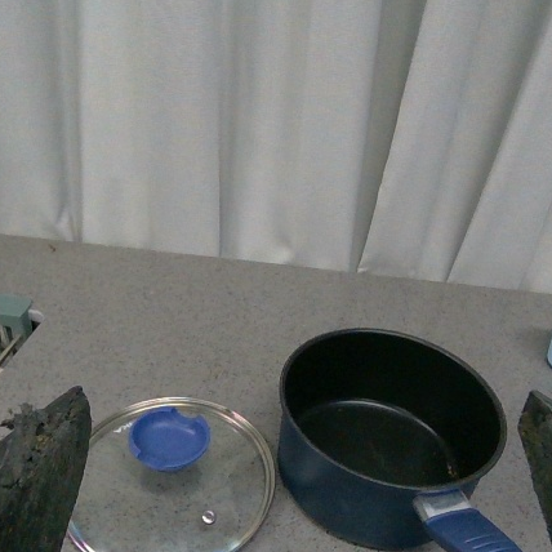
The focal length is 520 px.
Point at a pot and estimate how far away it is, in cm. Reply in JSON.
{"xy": [392, 430], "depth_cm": 46.5}
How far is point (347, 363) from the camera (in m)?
0.466
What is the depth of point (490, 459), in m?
0.343
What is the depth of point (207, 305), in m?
0.637
